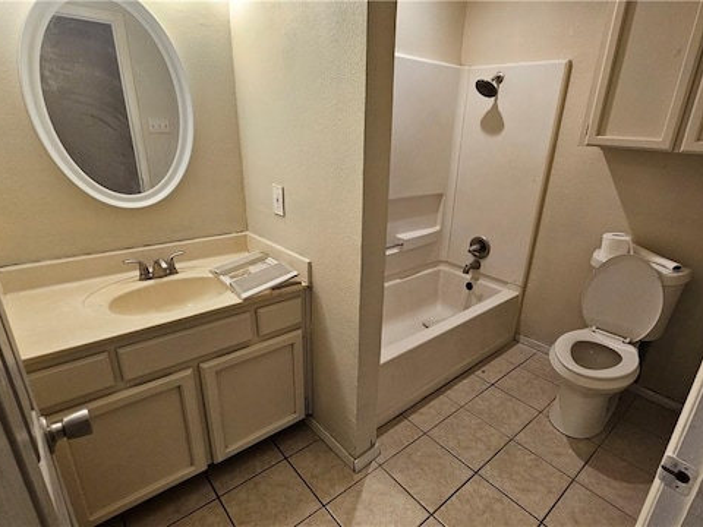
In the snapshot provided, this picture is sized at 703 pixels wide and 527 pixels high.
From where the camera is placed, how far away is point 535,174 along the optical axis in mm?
2173

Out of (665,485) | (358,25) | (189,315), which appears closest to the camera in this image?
(665,485)

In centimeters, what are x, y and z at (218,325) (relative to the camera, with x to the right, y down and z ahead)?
(-47, 22, 136)

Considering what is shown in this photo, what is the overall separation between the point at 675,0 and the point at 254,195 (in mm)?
1948

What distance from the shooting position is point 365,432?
5.14 ft

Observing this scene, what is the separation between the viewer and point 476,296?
260cm

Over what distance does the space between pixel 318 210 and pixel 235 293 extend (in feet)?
1.49

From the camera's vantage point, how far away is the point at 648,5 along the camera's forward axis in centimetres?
141

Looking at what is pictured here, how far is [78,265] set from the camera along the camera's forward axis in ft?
4.95

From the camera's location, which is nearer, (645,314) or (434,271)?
(645,314)

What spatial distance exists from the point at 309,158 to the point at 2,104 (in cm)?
100

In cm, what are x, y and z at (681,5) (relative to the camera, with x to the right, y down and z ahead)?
(131, -102, 134)

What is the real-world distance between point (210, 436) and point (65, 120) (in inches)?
50.4

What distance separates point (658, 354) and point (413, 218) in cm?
164

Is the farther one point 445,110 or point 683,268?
point 445,110

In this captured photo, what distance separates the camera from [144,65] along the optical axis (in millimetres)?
1495

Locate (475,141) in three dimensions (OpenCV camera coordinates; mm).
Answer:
(850, -831, 2410)

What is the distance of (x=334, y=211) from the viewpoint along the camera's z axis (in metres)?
1.33

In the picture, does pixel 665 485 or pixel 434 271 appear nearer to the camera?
pixel 665 485

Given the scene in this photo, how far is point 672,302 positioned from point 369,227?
5.20 ft

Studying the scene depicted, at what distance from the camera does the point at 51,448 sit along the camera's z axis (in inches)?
25.1

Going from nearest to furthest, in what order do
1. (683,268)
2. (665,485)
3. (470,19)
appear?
(665,485), (683,268), (470,19)

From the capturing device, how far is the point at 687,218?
5.51 feet
